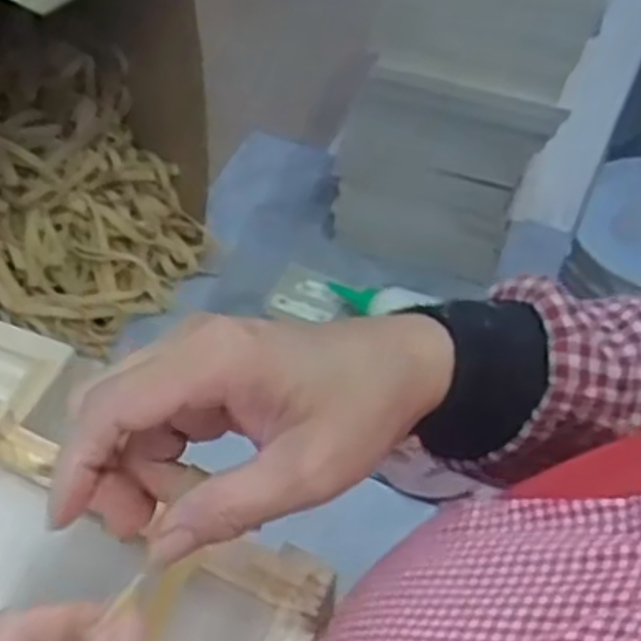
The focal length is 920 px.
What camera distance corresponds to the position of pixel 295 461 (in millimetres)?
310

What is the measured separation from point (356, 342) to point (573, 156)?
4.566 feet

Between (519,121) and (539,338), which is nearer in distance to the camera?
(539,338)

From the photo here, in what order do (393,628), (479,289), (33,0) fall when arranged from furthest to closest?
1. (479,289)
2. (33,0)
3. (393,628)

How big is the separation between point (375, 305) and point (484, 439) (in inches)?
23.42

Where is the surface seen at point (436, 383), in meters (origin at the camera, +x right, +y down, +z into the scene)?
(0.040, 0.023, 0.342)

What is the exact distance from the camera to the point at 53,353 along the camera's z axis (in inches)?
32.73

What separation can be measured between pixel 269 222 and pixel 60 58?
0.29 meters

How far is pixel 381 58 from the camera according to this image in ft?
2.80

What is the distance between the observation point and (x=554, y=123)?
2.797ft

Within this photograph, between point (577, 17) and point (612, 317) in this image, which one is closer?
point (612, 317)

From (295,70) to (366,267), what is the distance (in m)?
0.47

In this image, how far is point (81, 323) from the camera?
36.30 inches

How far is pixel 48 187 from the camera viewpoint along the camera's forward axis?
0.88m

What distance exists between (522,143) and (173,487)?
62.8 cm

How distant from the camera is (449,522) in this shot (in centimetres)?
32.9

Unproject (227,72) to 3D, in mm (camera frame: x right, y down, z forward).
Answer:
(-141, -363, 1368)

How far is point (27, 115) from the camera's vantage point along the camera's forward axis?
0.90m

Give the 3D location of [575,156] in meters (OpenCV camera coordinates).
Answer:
(0.416, -0.271, 1.635)

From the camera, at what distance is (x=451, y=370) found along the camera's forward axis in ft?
1.14

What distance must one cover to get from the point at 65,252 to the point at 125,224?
74mm

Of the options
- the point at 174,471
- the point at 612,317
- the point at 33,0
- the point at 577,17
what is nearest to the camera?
the point at 174,471

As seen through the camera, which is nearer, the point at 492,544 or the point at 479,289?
the point at 492,544
